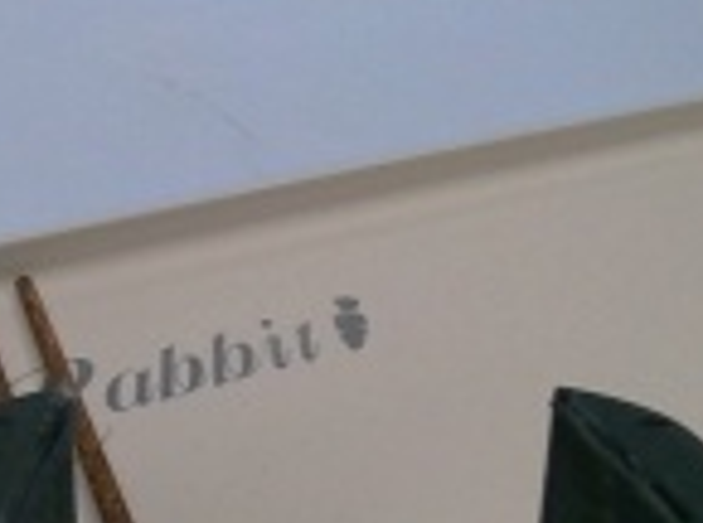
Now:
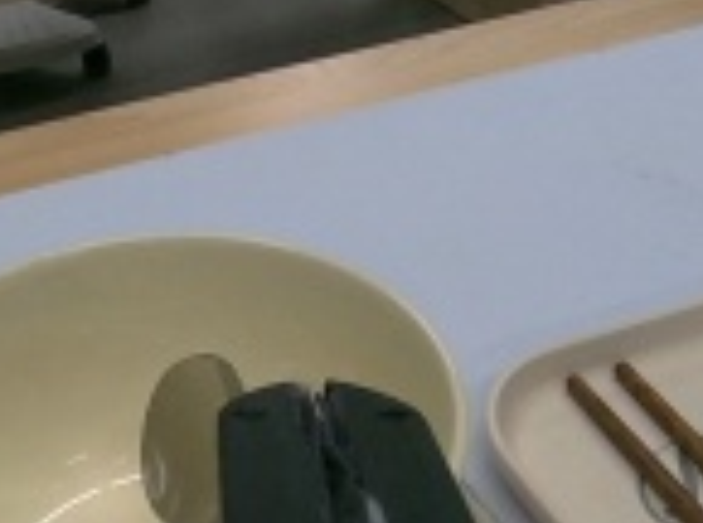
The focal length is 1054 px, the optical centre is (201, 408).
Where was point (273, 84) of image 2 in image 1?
out of view
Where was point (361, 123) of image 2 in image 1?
out of view
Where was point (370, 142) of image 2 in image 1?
out of view
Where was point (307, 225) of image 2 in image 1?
out of view
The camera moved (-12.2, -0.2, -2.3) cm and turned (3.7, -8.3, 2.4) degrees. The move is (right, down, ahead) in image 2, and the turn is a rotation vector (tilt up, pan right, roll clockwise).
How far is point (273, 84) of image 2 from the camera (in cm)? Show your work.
Same point in image 1: out of view, so can't triangulate
Depth by eye ≈ 49.8 cm
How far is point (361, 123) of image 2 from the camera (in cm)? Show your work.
Same point in image 1: out of view, so can't triangulate
Depth by eye ≈ 42.0 cm
